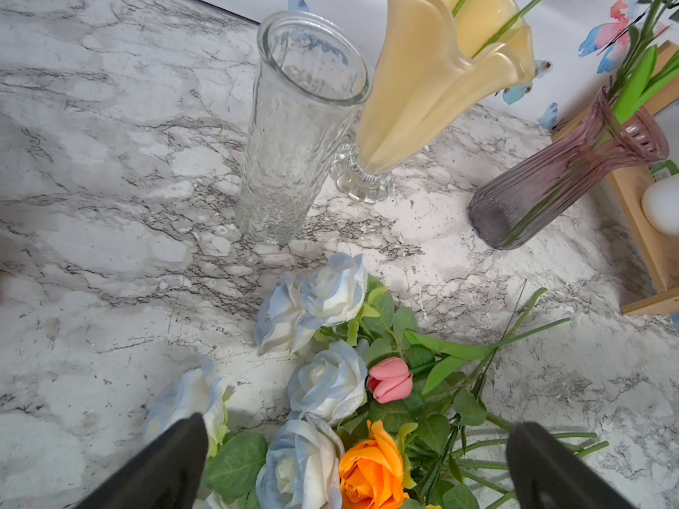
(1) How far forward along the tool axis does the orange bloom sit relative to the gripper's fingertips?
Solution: About 7.7 centimeters.
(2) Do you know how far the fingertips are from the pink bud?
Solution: About 19.3 centimeters.
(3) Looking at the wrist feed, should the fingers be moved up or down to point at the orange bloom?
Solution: Down.
